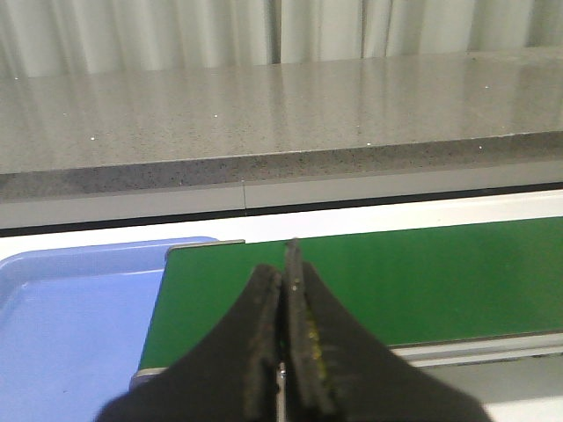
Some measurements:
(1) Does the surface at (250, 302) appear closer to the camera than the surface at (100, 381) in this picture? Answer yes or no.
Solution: yes
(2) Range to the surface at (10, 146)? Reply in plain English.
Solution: Estimated at 646 mm.
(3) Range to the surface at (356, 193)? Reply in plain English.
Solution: It's 621 mm away.
